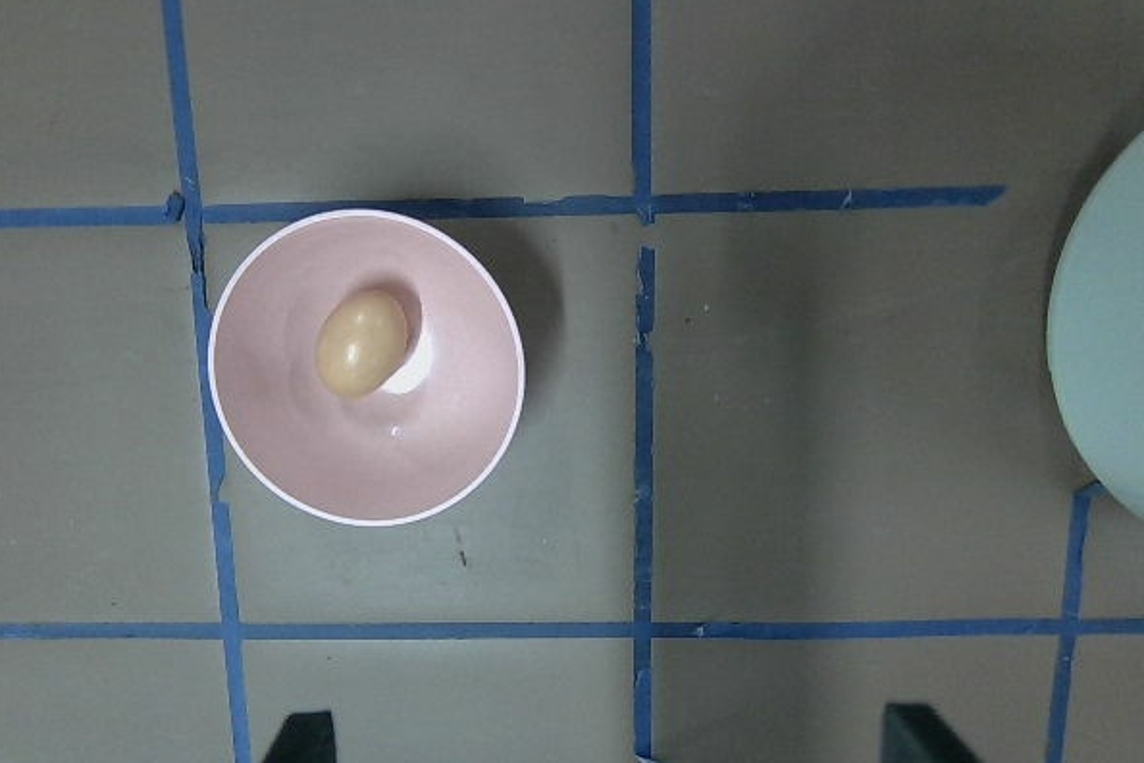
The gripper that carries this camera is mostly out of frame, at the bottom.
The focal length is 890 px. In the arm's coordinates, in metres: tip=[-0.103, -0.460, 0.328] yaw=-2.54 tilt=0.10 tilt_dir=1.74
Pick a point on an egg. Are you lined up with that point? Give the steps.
Egg: pixel (363, 340)
Going straight down, the gripper lands at: (582, 394)
Gap right in the image ~ -0.110 m
Gap up in the image ~ 0.036 m
Image right, in the arm's axes = (cos(yaw), sin(yaw)) = (cos(-2.54), sin(-2.54)) = (-0.824, -0.566)
Image up, in the arm's axes = (-sin(yaw), cos(yaw)) = (0.566, -0.824)
Move = gap right * image right + gap up * image up = -0.110 * (-0.824, -0.566) + 0.036 * (0.566, -0.824) = (0.111, 0.033) m
New position = tip + move = (-0.103, -0.460) + (0.111, 0.033) = (0.008, -0.427) m
Distance to move = sqrt(0.111**2 + 0.033**2) = 0.116 m
Lined up (within 0.02 m)? 0.116 >= 0.02, so no
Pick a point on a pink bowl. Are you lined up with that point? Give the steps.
Pink bowl: pixel (397, 455)
Going straight down, the gripper lands at: (582, 394)
Gap right in the image ~ -0.098 m
Gap up in the image ~ -0.028 m
Image right, in the arm's axes = (cos(yaw), sin(yaw)) = (cos(-2.54), sin(-2.54)) = (-0.824, -0.566)
Image up, in the arm's axes = (-sin(yaw), cos(yaw)) = (0.566, -0.824)
Move = gap right * image right + gap up * image up = -0.098 * (-0.824, -0.566) + (-0.028) * (0.566, -0.824) = (0.065, 0.079) m
New position = tip + move = (-0.103, -0.460) + (0.065, 0.079) = (-0.038, -0.381) m
Distance to move = sqrt(0.065**2 + 0.079**2) = 0.102 m
Lined up (within 0.02 m)? 0.102 >= 0.02, so no
